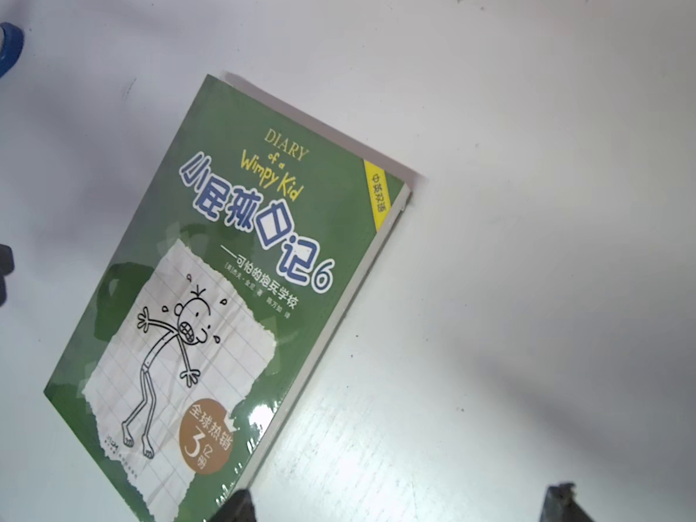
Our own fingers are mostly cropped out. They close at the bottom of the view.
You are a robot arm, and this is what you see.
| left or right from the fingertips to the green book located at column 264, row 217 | Left |
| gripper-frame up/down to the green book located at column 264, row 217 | 2.5 cm up |
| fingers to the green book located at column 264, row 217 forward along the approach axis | 14.1 cm |
